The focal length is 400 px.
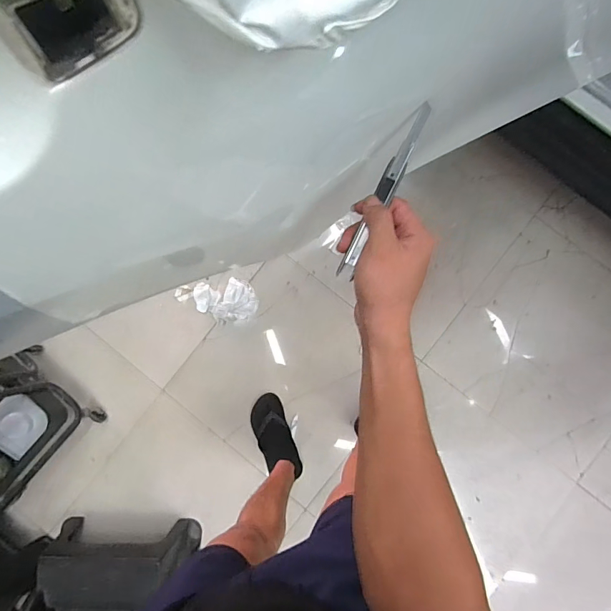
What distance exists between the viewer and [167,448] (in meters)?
1.373

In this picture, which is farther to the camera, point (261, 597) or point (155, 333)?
point (155, 333)

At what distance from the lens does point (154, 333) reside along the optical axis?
1349 mm

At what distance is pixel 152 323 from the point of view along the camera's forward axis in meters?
1.344

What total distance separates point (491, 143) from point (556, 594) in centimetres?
146.7

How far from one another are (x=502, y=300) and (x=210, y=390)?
101.6 centimetres

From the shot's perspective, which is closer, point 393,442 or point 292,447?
point 393,442

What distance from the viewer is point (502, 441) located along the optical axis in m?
1.321

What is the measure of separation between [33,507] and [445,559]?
4.886 feet

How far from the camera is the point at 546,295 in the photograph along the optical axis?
52.46 inches

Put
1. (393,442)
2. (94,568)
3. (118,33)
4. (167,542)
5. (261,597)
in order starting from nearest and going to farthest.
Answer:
(118,33) < (393,442) < (261,597) < (94,568) < (167,542)

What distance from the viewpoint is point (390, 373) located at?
341 mm

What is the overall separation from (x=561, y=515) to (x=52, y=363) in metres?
1.747

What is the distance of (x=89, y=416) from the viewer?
131.8 cm

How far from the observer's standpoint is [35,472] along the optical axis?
1.287m

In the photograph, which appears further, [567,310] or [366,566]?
[567,310]

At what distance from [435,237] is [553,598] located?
123.0 centimetres

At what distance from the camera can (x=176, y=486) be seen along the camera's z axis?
136.6 cm

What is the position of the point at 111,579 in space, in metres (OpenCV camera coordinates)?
(-0.518, 0.734, 1.081)

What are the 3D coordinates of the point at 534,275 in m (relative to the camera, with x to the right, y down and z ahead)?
(0.754, -0.098, 1.332)

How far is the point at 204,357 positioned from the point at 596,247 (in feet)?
4.474

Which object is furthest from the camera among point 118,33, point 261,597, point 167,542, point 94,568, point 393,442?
point 167,542

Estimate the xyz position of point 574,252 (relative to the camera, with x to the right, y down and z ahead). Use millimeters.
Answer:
(888, -174, 1334)
